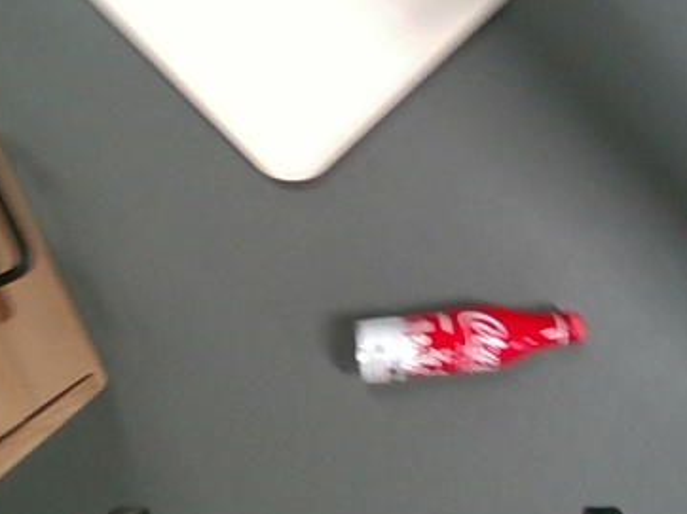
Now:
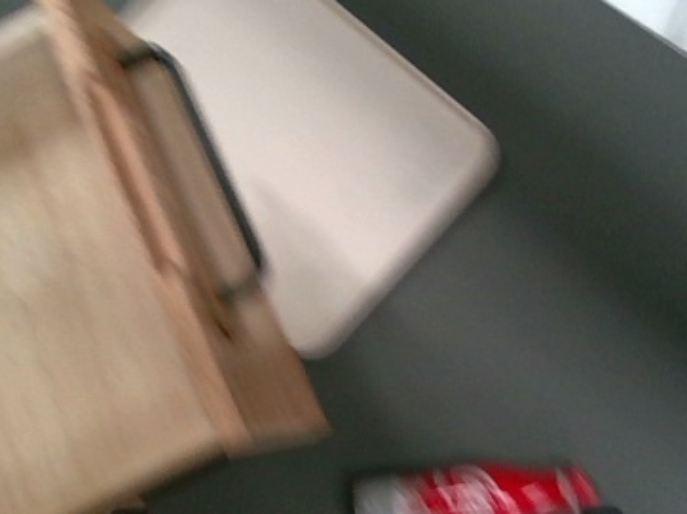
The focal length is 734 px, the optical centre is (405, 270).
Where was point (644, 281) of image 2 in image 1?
[637, 139]
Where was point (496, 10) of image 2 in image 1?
out of view
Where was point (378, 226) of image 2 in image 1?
[381, 51]
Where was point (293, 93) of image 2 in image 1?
out of view
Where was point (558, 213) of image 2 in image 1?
[567, 60]
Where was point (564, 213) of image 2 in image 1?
[573, 61]
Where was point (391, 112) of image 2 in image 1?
out of view
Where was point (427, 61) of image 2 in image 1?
out of view
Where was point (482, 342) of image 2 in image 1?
[482, 186]
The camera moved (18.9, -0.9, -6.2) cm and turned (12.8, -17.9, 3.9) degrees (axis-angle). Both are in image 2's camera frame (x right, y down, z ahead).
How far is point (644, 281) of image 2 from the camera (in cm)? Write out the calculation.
Same point in image 1: (637, 139)
Lens distortion: small
Without the rotation = (637, 139) rotated by (-12.8, 17.9, -3.9) degrees = (914, 271)
Parallax in x = 914 - 644 = 270 px
Pixels from centre = 914 - 405 = 509 px
Depth = (focal length * move right - pixels from centre * move ahead) / parallax = (734 * 18.9 - 509 * (-6.2)) / 270 = (13872.6 - (-3155.8)) / 270 = 17028.4 / 270 = 63.1 cm
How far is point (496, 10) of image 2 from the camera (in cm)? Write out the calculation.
Same point in image 1: out of view, so can't triangulate
Depth by eye ≈ 68.1 cm
